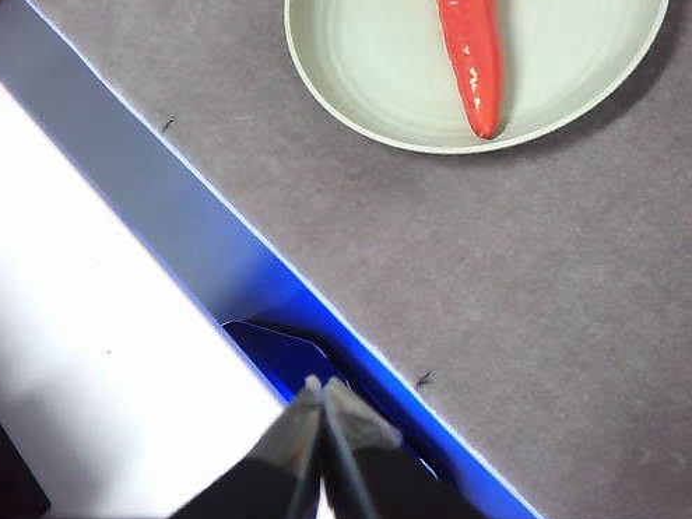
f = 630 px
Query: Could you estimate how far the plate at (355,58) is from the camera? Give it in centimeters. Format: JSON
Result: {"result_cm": 36.8}
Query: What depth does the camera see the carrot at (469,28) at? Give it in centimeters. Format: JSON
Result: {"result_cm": 32.8}
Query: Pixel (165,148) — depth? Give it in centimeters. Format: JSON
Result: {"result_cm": 40.2}
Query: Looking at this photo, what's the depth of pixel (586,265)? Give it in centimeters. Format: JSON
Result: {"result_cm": 31.0}
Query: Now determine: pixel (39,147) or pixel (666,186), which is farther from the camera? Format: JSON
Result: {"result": "pixel (39,147)"}
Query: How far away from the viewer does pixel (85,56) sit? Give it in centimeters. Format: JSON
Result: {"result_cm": 40.9}
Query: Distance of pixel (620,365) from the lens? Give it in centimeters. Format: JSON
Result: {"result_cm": 29.4}
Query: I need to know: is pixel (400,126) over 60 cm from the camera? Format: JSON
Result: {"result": false}
